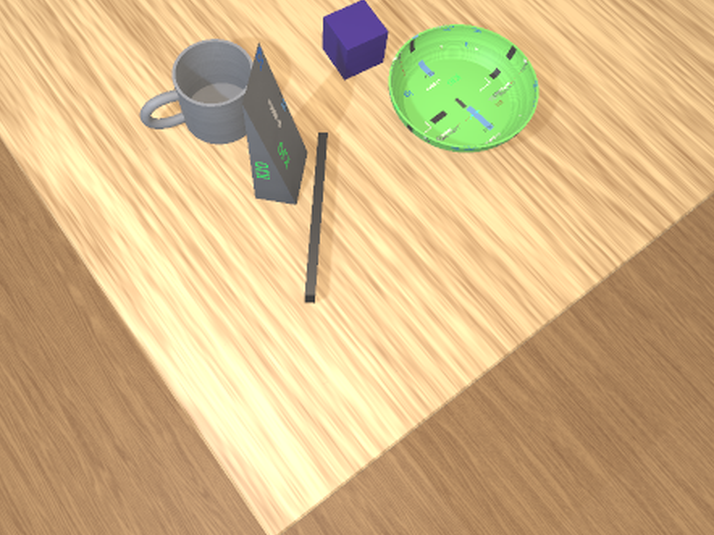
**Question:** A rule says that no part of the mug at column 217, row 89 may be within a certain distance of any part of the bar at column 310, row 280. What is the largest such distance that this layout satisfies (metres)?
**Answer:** 0.064

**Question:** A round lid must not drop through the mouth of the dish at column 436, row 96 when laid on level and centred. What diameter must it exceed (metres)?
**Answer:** 0.136

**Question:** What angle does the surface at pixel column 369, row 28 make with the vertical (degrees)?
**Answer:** 89

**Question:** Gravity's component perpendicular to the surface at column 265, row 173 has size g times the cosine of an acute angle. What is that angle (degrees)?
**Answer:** 90

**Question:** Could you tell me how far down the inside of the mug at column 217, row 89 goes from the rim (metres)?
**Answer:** 0.058

